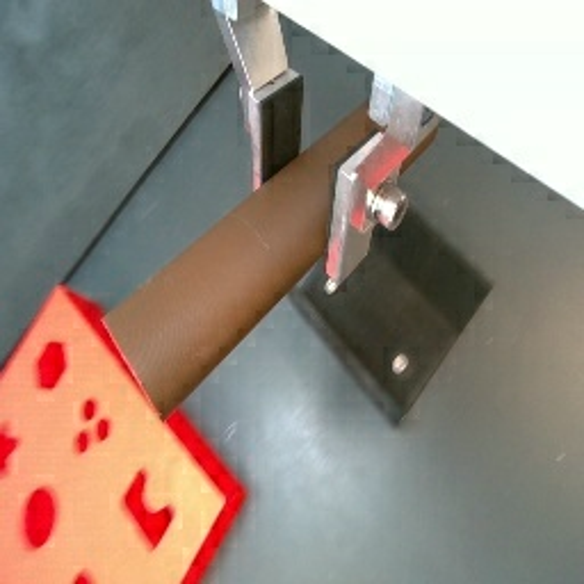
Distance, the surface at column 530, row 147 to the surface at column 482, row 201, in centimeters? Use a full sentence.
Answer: Taking depth into account, the surface at column 530, row 147 and the surface at column 482, row 201 are 28.1 centimetres apart.
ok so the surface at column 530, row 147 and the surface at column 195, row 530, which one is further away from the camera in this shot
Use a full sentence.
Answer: Measured from the camera, the farther of the surface at column 530, row 147 and the surface at column 195, row 530 is the surface at column 195, row 530.
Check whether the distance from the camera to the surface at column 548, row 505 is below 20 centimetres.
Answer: No.
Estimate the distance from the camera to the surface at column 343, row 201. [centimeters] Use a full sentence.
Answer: From the lens, the surface at column 343, row 201 is about 12.0 centimetres away.
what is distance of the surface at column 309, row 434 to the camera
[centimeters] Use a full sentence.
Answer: The camera's distance to the surface at column 309, row 434 comes out to 30.2 centimetres.
